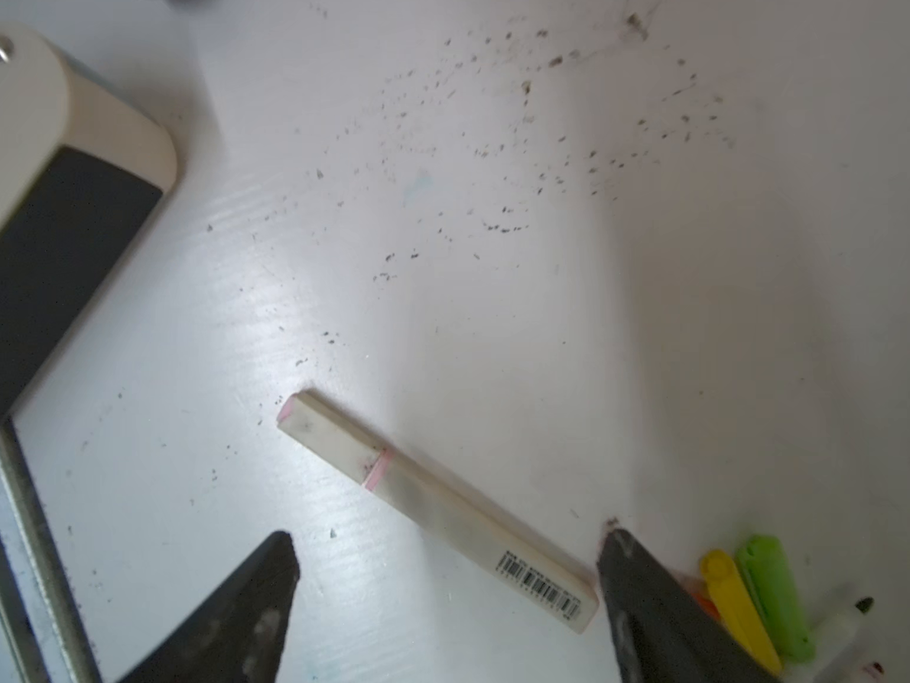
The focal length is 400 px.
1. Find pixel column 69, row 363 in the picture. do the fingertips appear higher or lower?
Lower.
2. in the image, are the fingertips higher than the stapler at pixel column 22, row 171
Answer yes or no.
No.
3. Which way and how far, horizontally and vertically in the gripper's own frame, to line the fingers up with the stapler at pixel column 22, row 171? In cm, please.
Left 11.0 cm, then up 7.5 cm.
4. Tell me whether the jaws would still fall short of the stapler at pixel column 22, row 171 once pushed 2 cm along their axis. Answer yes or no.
Yes.
